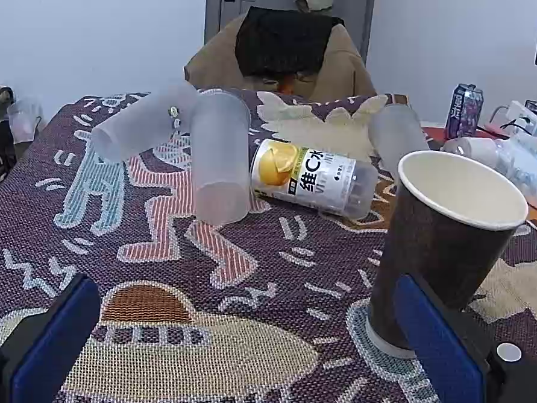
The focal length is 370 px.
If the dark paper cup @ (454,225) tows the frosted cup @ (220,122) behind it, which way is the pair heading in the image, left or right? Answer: Right
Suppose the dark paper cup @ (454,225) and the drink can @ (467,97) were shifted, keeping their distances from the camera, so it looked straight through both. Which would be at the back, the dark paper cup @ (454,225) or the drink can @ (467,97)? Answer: The drink can
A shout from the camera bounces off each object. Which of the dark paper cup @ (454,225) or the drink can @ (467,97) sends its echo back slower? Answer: The drink can
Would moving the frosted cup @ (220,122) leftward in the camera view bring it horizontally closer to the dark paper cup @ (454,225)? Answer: No
